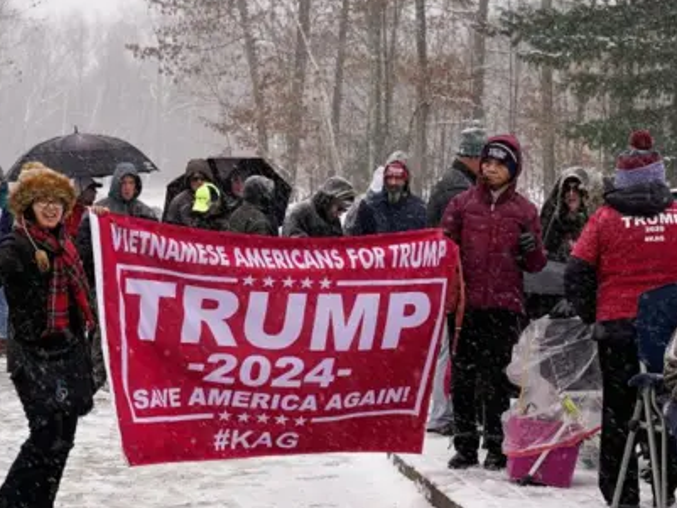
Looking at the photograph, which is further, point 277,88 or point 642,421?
point 277,88

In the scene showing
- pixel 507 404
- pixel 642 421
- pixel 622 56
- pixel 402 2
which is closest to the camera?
pixel 642 421

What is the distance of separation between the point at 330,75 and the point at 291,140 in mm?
21856

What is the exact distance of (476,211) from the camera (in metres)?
7.33

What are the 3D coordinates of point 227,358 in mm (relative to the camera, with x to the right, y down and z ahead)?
(-568, 535, 6738)

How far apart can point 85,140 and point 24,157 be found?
0.69m

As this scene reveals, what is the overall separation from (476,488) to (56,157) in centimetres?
866

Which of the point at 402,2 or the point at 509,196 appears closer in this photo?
the point at 509,196

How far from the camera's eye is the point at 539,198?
54.0 m

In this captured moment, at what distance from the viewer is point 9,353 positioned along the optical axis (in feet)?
21.0

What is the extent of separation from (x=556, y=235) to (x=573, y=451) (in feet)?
6.72

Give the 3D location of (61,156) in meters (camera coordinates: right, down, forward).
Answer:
(-3.01, -1.07, 14.44)

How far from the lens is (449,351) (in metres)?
8.19

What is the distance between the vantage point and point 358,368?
7055mm

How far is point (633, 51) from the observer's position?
86.5 ft

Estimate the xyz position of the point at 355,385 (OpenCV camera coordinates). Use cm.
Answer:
(9, 71, 706)

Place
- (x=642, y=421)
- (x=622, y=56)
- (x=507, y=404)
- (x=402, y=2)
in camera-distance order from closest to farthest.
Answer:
(x=642, y=421), (x=507, y=404), (x=622, y=56), (x=402, y=2)

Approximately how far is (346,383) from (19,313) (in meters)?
1.76

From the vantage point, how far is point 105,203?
12.4 m

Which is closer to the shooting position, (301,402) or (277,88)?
(301,402)

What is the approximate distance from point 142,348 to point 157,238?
553 millimetres

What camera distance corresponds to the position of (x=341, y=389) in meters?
7.03

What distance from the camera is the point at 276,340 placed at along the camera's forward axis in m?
6.85
